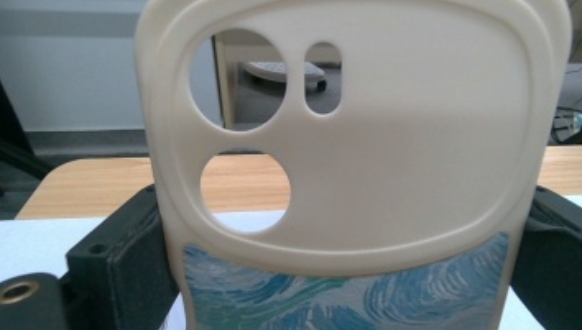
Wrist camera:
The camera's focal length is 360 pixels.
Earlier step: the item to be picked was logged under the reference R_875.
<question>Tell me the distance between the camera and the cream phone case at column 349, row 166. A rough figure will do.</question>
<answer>7 centimetres</answer>
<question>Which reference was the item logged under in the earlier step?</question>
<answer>R_875</answer>
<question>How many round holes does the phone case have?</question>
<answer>It has two round holes.</answer>
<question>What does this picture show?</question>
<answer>A cream phone case with a blue swirling pattern on its lower part is held between dark gripper jaws above a table.</answer>
